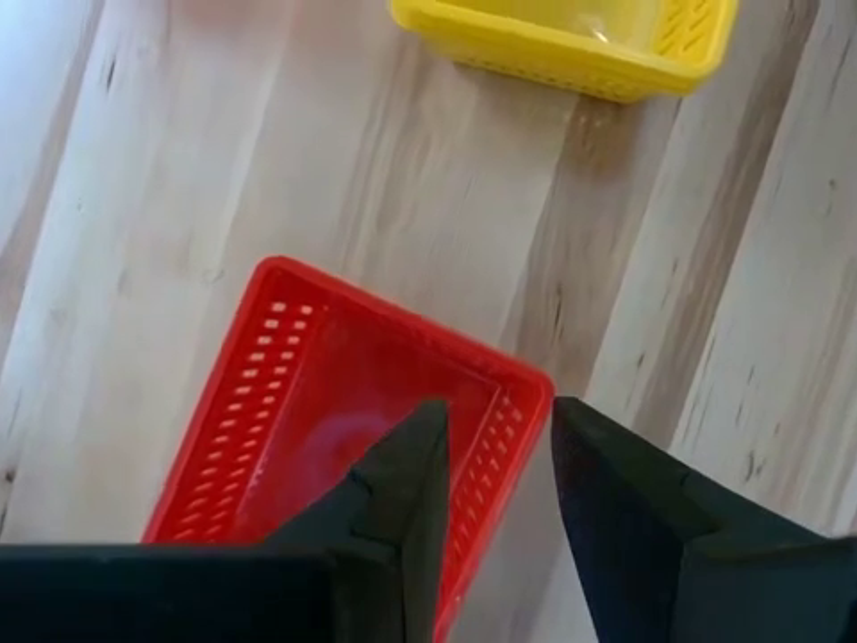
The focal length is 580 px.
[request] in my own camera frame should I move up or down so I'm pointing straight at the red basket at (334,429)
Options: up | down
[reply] down
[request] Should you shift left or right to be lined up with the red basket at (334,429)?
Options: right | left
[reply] left
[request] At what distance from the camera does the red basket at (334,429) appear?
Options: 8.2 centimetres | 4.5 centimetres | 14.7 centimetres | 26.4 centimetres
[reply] 26.4 centimetres
